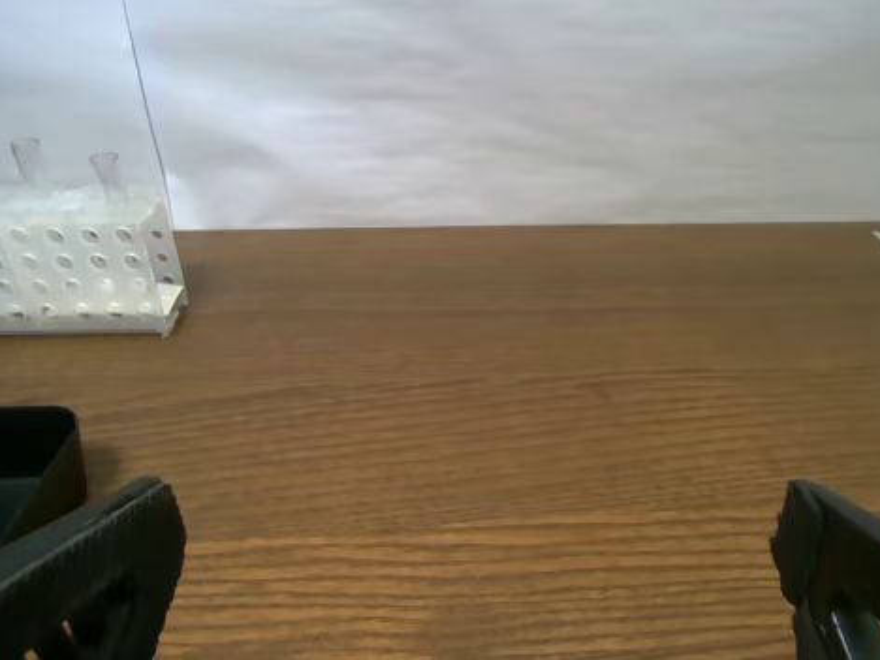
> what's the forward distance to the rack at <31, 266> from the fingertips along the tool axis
about 27.0 centimeters
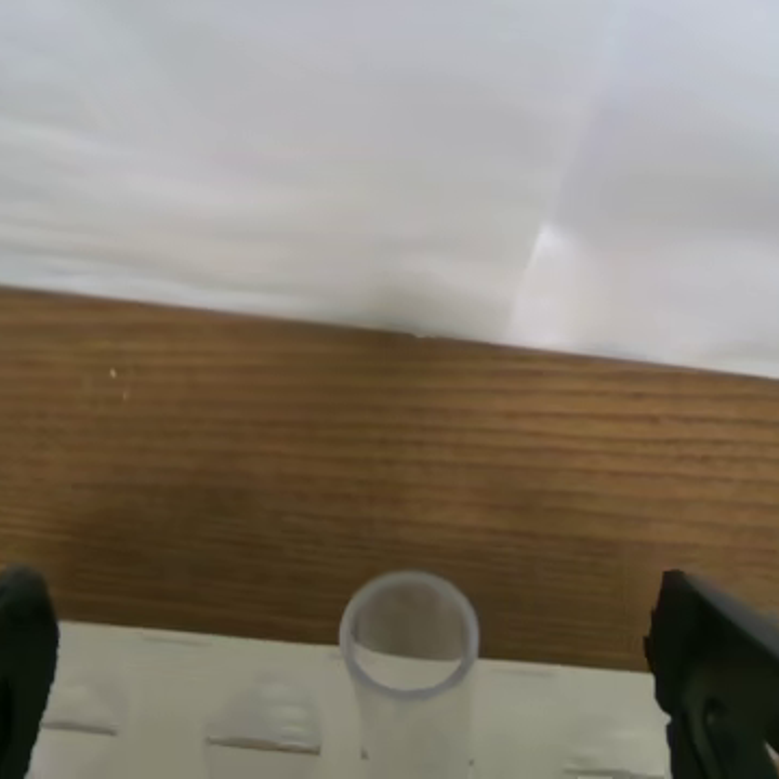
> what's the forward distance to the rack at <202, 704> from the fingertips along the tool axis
about 4.8 centimeters
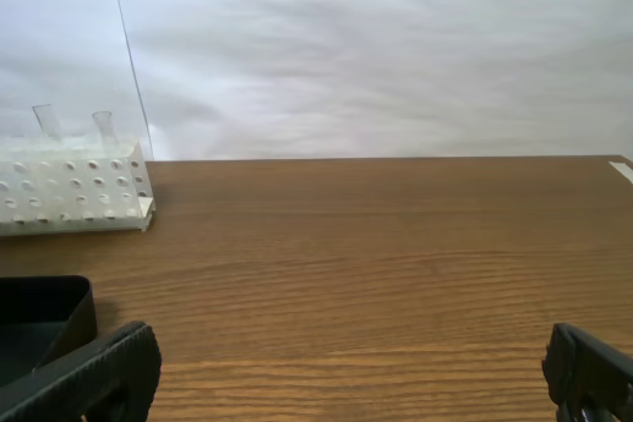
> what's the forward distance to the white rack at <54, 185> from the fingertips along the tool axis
about 26.9 centimeters
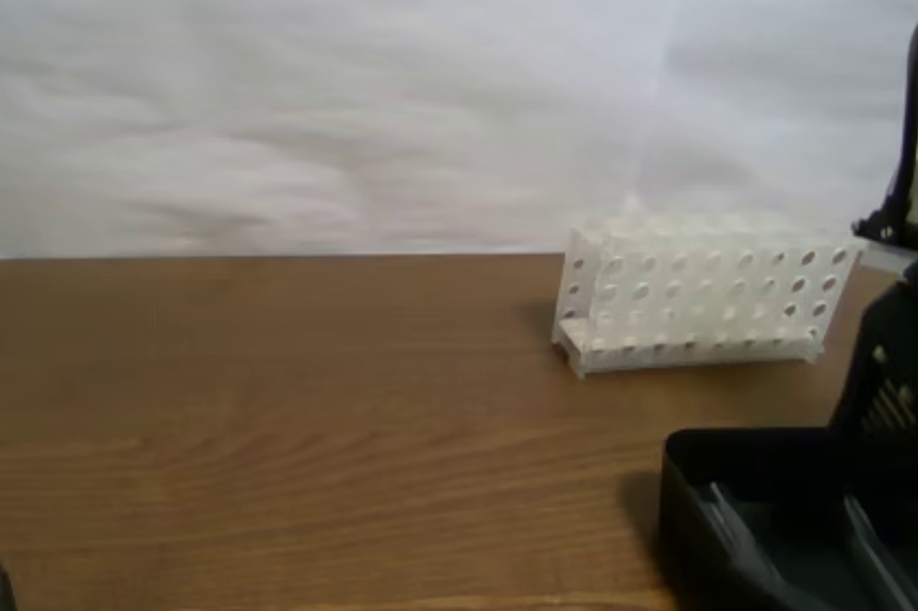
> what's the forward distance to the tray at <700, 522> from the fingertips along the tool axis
about 16.9 centimeters
